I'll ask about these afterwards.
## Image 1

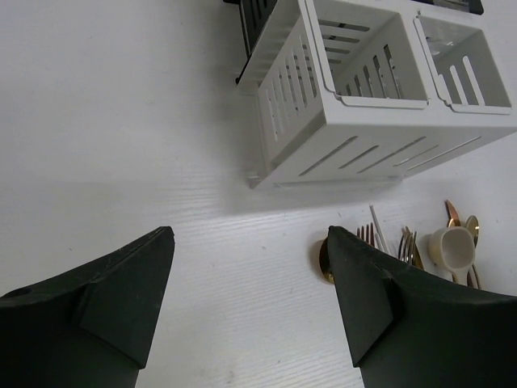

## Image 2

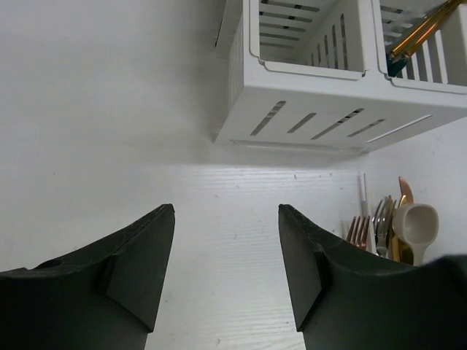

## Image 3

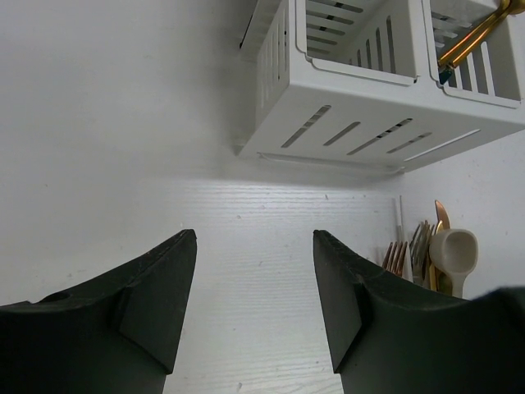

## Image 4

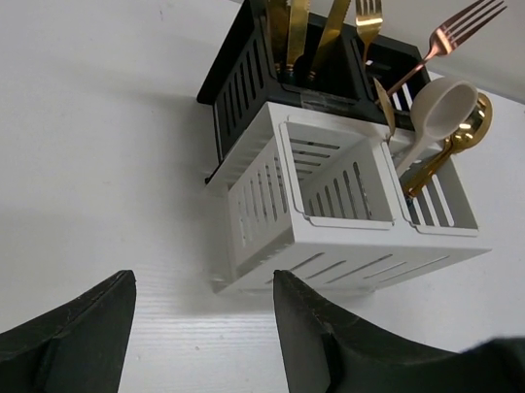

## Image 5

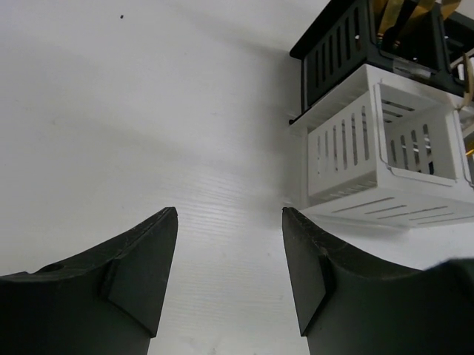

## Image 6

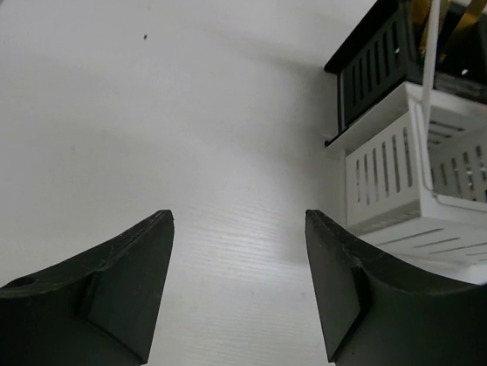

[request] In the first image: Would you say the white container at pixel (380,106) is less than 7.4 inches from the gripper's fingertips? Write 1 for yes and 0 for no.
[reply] 1
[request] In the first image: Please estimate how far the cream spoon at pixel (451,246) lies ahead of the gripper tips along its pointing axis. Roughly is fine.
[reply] ~4 inches
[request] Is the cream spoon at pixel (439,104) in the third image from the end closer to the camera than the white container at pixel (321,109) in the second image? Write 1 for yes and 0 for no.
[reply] 0
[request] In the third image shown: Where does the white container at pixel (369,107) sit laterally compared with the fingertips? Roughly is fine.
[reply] 3 inches right
